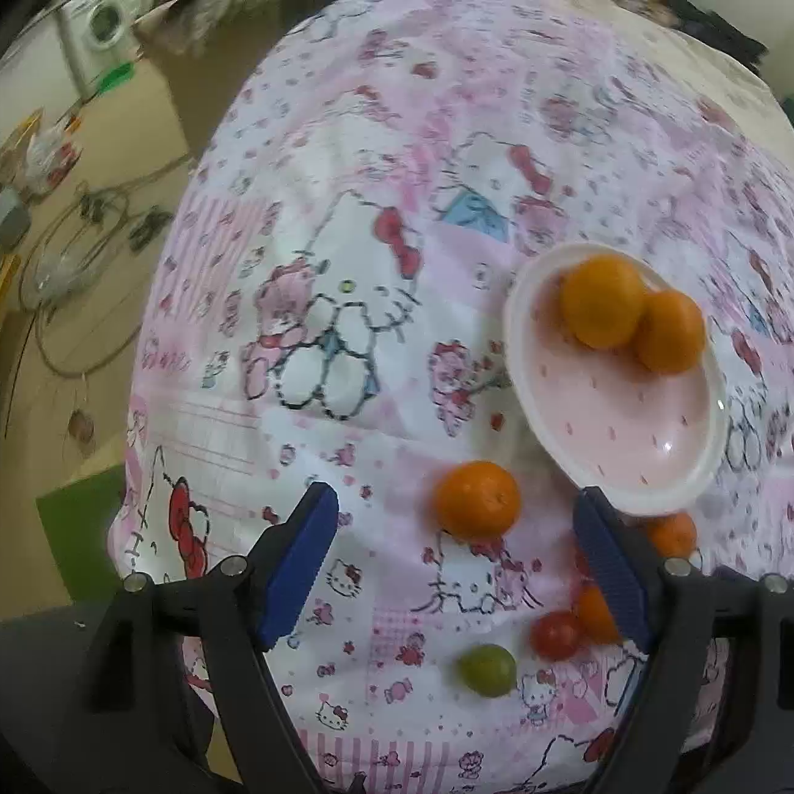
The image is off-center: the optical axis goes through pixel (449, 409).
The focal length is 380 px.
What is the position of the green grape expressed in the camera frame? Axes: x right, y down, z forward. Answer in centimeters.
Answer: [1.7, 13.9, 15.2]
